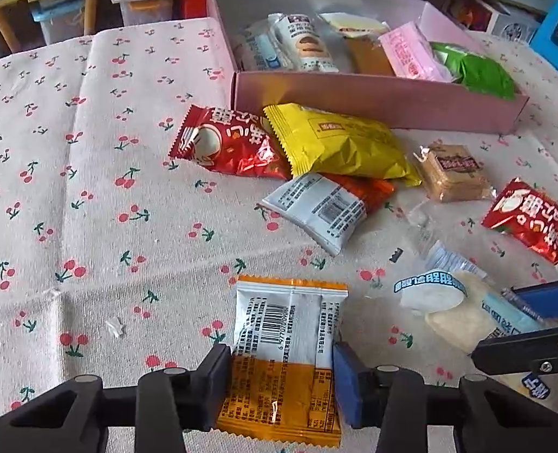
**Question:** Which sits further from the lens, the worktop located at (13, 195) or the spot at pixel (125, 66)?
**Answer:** The spot at pixel (125, 66) is more distant.

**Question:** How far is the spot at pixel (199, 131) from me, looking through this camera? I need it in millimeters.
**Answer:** 225 mm, roughly.

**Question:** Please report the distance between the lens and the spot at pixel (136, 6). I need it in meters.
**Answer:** I'd say 0.954 m.

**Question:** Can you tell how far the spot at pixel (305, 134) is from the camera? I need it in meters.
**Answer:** That's 0.226 m.

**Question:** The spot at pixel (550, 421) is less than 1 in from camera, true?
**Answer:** No

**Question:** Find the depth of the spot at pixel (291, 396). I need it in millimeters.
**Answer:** It's 139 mm away.

